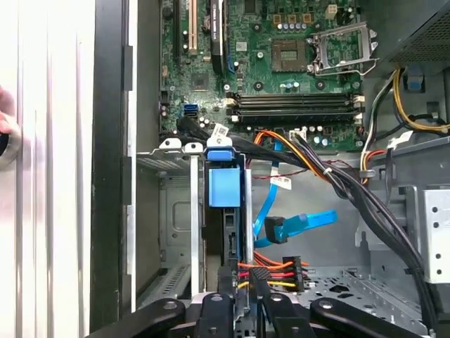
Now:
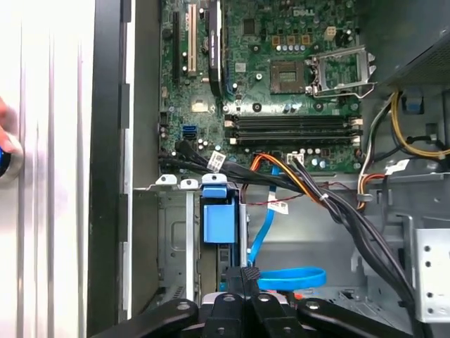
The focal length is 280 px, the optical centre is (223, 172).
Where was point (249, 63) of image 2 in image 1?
[250, 42]
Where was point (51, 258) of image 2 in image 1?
[50, 241]
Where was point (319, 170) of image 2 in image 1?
[321, 148]
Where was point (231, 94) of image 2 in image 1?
[233, 72]
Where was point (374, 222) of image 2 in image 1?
[378, 196]
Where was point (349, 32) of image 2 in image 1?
[350, 10]
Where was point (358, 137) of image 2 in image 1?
[360, 114]
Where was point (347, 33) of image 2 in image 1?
[348, 11]
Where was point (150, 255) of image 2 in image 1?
[151, 233]
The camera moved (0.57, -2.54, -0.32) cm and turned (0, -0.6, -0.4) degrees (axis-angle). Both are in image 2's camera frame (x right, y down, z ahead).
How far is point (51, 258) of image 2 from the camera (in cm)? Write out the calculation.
Match in image 1: (50, 241)
Lens distortion: small
Corrected for the turn = (50, 241) rotated by (0, 0.6, 0.4) degrees = (54, 239)
Parallax in y = 239 - 258 = -19 px
Pixels from centre = 239 - 172 = 67 px
Depth = (focal length * move down - pixels from centre * move ahead) / parallax = (280 * (-2.54) - 67 * (-0.32)) / (-19) = (-711.2 - (-21.44)) / (-19) = -689.76 / (-19) = 36.3 cm
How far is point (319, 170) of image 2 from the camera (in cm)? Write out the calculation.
Match in image 1: (321, 148)
Lens distortion: small
Corrected for the turn = (321, 148) rotated by (0, 0.6, 0.4) degrees = (324, 149)
Parallax in y = 149 - 170 = -21 px
Pixels from centre = 149 - 172 = -23 px
Depth = (focal length * move down - pixels from centre * move ahead) / parallax = (280 * (-2.54) - (-23) * (-0.32)) / (-21) = (-711.2 - 7.36) / (-21) = -718.56 / (-21) = 34.2 cm
